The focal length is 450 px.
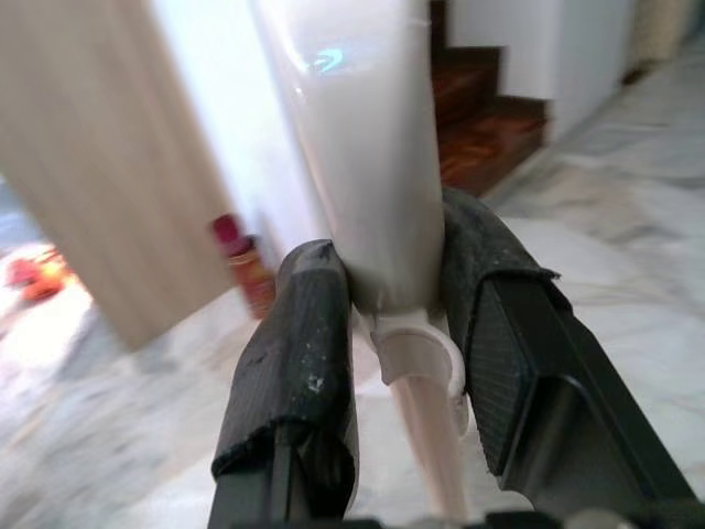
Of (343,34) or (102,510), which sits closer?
(343,34)

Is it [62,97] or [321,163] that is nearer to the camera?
[321,163]

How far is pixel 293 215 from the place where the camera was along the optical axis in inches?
40.95

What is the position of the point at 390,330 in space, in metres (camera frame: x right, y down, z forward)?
(0.006, 0.012, 0.079)

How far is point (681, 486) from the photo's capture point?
6.3 cm

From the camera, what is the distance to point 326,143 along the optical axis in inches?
2.70

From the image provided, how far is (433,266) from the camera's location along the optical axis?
0.258ft

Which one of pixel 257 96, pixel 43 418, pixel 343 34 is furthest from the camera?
pixel 43 418

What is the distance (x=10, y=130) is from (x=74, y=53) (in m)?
0.21

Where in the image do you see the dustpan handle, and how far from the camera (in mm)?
(359,164), 68 mm

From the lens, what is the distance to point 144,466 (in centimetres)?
98.3

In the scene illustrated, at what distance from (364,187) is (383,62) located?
18 millimetres

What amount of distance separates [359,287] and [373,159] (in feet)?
0.08

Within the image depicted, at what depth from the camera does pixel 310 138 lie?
0.07 m

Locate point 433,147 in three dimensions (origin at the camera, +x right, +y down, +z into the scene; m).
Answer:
(0.012, -0.018, 0.069)

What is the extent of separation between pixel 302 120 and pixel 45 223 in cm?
117.0

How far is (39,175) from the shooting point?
972mm

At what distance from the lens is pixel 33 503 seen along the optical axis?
0.97 meters
